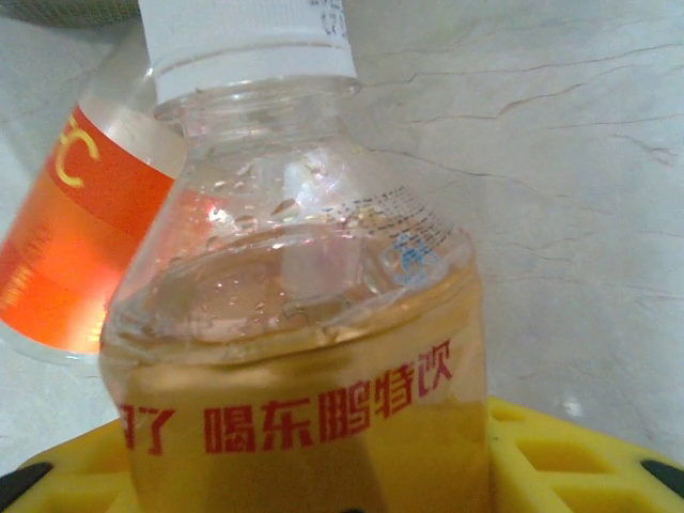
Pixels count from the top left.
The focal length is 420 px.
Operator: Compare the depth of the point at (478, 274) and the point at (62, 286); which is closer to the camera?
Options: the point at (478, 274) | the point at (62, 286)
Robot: the point at (62, 286)
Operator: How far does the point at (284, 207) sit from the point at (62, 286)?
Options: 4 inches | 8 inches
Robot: 4 inches
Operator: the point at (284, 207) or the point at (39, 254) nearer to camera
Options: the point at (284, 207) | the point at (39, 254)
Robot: the point at (284, 207)
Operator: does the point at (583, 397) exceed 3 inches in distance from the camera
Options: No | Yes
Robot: Yes
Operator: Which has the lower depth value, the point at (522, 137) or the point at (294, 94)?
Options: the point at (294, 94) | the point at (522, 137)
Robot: the point at (294, 94)
